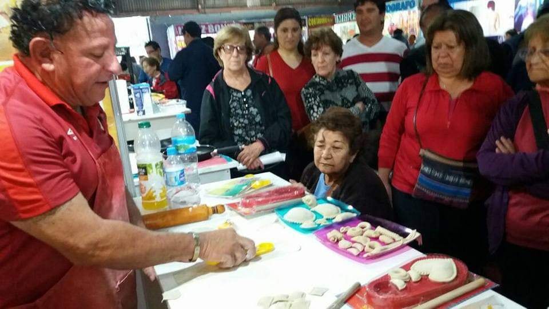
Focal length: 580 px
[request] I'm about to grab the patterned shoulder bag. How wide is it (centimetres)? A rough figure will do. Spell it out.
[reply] twenty-seven centimetres
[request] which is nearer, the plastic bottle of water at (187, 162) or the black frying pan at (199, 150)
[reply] the plastic bottle of water
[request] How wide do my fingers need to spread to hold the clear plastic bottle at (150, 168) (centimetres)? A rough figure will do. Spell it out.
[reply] eight centimetres
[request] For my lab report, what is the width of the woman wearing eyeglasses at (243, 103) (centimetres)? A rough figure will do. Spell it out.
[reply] thirty-nine centimetres
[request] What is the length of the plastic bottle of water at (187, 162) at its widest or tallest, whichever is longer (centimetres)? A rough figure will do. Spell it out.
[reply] thirty-five centimetres
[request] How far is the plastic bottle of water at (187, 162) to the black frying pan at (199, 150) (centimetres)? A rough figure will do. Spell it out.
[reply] forty-two centimetres
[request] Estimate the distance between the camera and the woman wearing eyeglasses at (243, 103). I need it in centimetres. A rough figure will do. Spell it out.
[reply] two hundred sixty-seven centimetres
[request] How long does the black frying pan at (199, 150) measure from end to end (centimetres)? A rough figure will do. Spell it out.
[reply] fifty centimetres
